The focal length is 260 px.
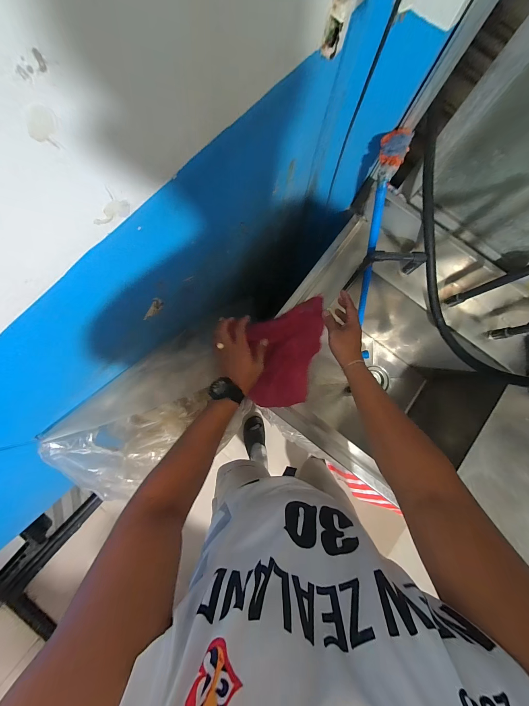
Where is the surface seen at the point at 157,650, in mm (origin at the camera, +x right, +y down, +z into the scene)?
(-79, 219, 195)

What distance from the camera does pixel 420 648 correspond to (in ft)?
0.673

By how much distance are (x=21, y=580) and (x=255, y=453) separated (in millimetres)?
1227

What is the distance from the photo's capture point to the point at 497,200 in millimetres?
654

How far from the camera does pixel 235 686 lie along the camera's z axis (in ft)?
0.591

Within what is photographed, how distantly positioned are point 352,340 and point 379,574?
1.218 ft

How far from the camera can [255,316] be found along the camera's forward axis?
41.19 inches

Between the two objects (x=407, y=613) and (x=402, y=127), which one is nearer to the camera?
(x=407, y=613)

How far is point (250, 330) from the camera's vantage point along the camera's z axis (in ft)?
2.184

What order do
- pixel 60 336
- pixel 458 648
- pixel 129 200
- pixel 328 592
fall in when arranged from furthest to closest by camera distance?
pixel 60 336 → pixel 129 200 → pixel 328 592 → pixel 458 648

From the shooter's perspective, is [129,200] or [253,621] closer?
[253,621]

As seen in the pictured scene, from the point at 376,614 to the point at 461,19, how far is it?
2.617 ft

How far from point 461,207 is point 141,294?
83.7 centimetres

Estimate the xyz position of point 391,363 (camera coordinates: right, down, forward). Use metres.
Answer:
(0.522, 0.042, 1.083)

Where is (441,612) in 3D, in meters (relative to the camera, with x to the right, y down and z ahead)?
(0.176, 0.257, 0.262)

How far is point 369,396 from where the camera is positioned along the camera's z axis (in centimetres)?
48.5

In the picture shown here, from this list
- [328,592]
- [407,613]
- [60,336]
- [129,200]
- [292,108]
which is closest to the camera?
[407,613]

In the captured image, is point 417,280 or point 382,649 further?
point 417,280

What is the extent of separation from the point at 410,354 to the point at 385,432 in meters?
0.714

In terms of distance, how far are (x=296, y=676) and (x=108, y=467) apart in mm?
569

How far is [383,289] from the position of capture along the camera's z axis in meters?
0.945

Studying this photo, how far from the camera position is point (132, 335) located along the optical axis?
0.548m

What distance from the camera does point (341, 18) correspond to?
36.0 centimetres
